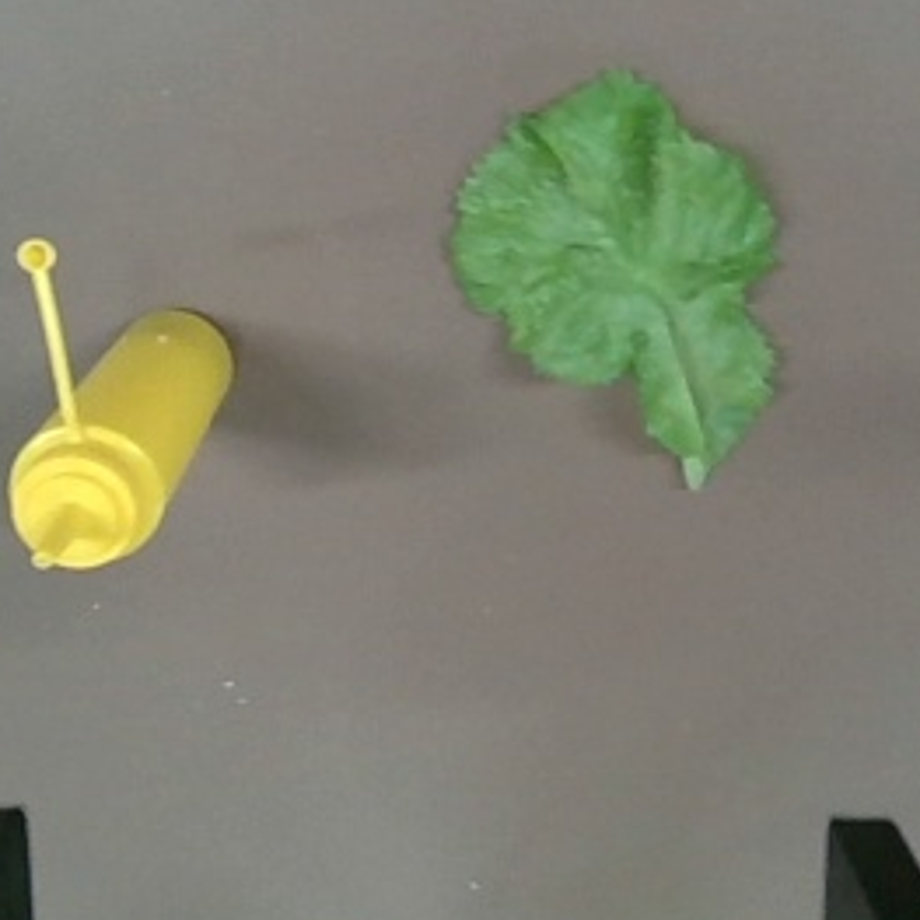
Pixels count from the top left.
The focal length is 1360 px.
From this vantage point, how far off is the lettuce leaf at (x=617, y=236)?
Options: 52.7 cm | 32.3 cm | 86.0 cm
52.7 cm
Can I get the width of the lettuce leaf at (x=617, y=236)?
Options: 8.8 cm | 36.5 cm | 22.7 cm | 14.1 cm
14.1 cm
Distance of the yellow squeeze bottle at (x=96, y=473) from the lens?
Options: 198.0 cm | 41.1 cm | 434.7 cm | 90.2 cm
41.1 cm
